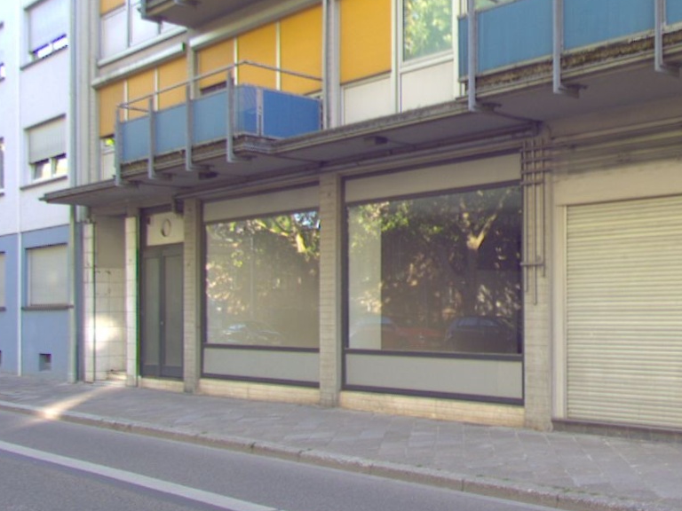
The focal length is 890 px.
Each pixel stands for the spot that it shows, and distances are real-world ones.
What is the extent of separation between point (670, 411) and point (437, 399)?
11.6 feet

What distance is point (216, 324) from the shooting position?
1653 cm

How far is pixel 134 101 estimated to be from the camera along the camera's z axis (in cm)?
1854

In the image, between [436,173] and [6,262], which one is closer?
[436,173]

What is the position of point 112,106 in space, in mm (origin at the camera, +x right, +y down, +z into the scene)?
(-4539, -2945, 19361)

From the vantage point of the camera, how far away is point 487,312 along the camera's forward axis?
21053 millimetres

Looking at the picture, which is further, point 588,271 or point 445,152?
point 445,152

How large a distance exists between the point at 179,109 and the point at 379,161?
343 cm

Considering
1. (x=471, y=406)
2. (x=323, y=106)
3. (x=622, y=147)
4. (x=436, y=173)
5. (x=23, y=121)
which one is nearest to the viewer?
(x=622, y=147)

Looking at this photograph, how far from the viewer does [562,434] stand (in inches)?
386

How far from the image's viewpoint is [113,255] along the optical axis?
65.0 ft

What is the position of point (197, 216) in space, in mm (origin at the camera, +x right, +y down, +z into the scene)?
(-2464, -651, 16494)

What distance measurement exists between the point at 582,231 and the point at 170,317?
952 centimetres

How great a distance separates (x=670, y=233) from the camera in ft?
29.5

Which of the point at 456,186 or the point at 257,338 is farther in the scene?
the point at 257,338

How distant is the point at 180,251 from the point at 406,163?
614 cm

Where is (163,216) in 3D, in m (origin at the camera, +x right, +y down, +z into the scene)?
(-3.23, -0.68, 17.57)

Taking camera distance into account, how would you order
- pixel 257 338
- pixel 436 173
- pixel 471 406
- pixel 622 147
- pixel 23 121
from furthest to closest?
pixel 23 121, pixel 257 338, pixel 436 173, pixel 471 406, pixel 622 147

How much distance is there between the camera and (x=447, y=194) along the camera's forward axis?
38.2ft

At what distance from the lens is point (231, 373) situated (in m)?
15.6

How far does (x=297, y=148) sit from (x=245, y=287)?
5149 mm

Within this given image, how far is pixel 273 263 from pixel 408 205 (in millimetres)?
4951

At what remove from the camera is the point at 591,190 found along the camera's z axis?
9.74 m
